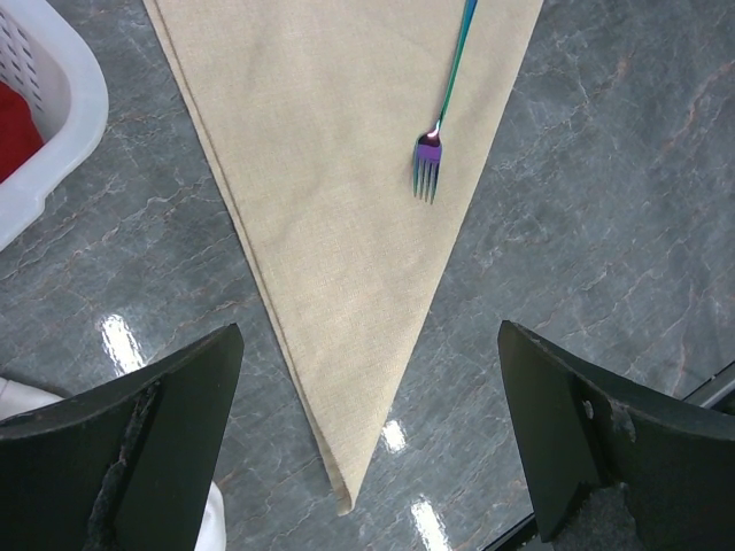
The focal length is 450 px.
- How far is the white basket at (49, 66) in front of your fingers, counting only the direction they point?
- About 11.2 cm along the axis.
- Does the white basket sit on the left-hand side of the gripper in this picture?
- yes
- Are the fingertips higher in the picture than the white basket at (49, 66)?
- No.
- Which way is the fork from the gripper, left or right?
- From what I can see, right.
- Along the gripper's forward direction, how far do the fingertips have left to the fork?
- 22.5 cm.
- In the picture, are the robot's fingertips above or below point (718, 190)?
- The robot's fingertips appear below point (718, 190) in the picture.
